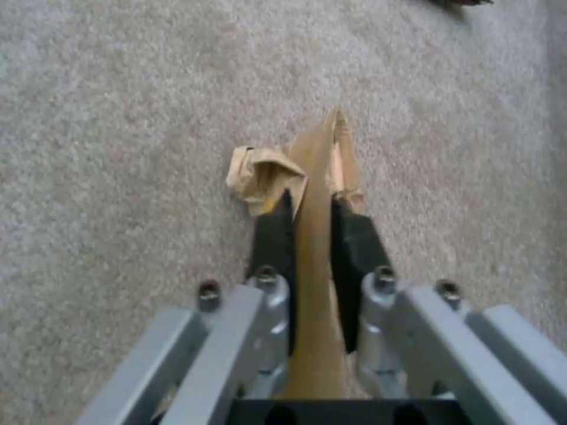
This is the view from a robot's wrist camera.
how much farther the surface at (480,197) is than the surface at (9,323) - 5.4 in.
3D dist the surface at (434,268) to the surface at (385,194) - 2.2 in.
the surface at (495,25) distance from lens - 16.0 in.
real distance the surface at (254,130) to the surface at (9,323) - 6.0 in.
